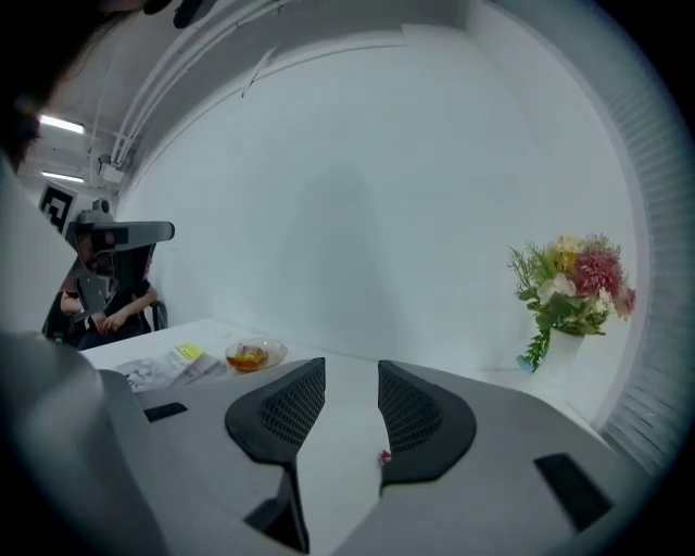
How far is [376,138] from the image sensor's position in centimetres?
39.9

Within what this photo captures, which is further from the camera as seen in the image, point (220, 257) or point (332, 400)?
point (220, 257)

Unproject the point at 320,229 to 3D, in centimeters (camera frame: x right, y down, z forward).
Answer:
(-8.1, -13.7, 45.1)

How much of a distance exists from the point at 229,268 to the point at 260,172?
37.8 cm

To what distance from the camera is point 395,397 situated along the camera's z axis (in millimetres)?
83

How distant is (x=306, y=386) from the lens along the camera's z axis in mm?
80

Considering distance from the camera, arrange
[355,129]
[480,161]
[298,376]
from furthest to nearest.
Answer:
[355,129]
[480,161]
[298,376]

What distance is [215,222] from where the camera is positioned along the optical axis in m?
0.554

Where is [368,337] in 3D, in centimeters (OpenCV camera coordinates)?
(5.3, 16.4, 43.6)

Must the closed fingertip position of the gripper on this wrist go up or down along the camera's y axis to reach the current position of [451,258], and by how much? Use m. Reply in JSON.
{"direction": "up", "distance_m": 0.101}

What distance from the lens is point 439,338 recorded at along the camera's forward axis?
38.9 cm

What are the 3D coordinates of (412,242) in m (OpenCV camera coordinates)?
(0.159, -0.089, 0.396)

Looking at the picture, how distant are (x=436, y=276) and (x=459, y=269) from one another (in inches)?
2.58

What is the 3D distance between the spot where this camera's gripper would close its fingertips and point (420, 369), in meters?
0.054

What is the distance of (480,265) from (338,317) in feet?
1.337

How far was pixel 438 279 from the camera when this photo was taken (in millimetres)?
384

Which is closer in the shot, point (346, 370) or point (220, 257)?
point (346, 370)

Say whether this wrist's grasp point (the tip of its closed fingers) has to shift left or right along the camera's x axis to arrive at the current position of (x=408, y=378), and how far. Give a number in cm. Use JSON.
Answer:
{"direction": "right", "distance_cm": 3.9}

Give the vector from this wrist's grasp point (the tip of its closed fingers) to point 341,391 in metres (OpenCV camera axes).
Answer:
(-0.010, 0.191, 0.204)

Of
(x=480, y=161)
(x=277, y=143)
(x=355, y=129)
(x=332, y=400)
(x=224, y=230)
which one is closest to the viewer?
(x=332, y=400)

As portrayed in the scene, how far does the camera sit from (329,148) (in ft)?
1.421

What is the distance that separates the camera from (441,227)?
0.375 meters

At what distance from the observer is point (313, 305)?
470mm

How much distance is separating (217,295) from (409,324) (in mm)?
719

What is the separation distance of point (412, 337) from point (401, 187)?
40.1cm

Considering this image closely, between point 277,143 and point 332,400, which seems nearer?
point 332,400

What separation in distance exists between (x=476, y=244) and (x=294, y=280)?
51.4 centimetres
